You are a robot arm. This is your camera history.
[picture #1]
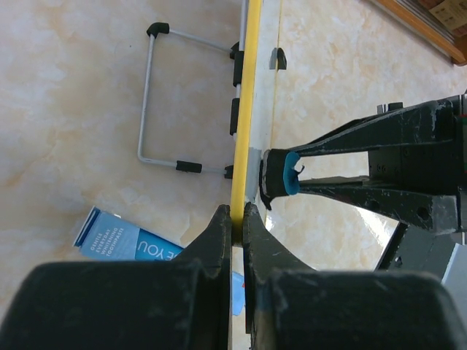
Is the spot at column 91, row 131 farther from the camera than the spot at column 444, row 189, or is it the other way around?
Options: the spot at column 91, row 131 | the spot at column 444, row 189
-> the spot at column 91, row 131
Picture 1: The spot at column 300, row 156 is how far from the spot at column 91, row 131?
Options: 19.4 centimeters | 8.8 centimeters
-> 19.4 centimeters
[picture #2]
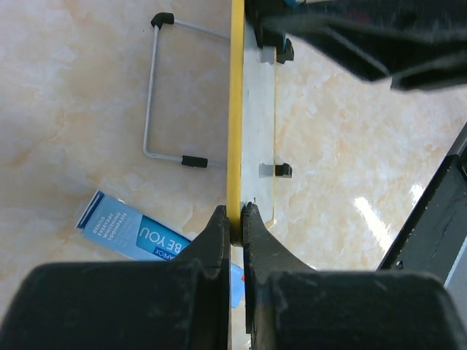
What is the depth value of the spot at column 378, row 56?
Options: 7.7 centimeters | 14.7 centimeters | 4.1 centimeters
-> 14.7 centimeters
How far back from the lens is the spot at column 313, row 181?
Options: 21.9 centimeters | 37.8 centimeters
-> 37.8 centimeters
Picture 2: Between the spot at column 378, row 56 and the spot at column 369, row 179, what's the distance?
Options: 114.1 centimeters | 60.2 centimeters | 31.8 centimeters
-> 31.8 centimeters
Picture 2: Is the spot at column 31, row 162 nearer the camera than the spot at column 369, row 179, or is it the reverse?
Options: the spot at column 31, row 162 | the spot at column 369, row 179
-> the spot at column 31, row 162
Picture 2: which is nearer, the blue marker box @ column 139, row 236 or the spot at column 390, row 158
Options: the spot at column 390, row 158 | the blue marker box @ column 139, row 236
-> the blue marker box @ column 139, row 236
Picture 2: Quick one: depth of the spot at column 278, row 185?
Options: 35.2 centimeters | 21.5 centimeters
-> 35.2 centimeters
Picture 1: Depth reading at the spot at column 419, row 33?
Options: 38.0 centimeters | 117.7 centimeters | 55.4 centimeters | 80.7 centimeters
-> 55.4 centimeters
